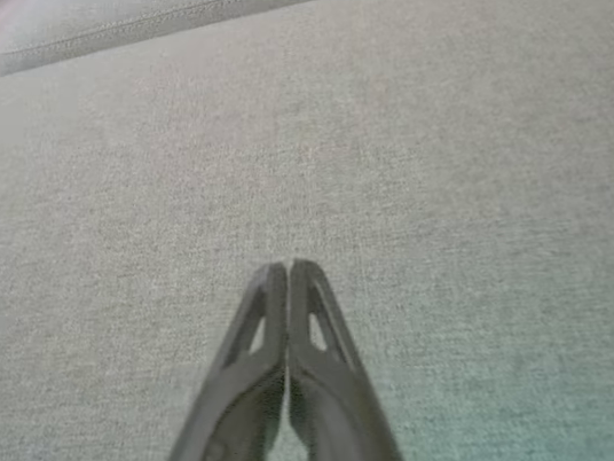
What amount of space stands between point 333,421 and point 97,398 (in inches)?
4.50

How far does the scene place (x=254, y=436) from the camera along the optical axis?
72 millimetres

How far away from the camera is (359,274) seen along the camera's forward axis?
171mm

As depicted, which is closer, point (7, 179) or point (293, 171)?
point (293, 171)

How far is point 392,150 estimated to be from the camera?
21.0 cm

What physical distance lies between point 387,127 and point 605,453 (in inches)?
5.29

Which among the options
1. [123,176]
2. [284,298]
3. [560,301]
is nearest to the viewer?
[284,298]

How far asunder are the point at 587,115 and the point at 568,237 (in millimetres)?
61

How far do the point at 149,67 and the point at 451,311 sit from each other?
252 millimetres

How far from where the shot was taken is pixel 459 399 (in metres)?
0.139

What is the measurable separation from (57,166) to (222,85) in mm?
88

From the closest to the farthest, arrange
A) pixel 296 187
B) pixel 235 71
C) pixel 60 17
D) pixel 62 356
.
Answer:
1. pixel 62 356
2. pixel 296 187
3. pixel 235 71
4. pixel 60 17

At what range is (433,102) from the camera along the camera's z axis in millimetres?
227

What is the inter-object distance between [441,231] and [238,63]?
17.0 centimetres

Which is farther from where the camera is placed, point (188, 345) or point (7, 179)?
point (7, 179)

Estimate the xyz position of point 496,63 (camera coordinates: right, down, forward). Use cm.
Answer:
(7.9, -7.0, 23.9)

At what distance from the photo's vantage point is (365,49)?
0.276 meters

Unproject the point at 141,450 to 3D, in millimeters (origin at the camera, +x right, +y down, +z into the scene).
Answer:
(-44, 58, 147)

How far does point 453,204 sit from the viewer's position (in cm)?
18.3

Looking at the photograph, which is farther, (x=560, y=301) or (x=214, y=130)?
(x=214, y=130)

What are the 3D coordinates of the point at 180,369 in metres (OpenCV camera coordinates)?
(-0.037, 0.040, 0.162)

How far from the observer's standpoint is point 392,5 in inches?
12.58

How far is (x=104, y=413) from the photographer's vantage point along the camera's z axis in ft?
0.514
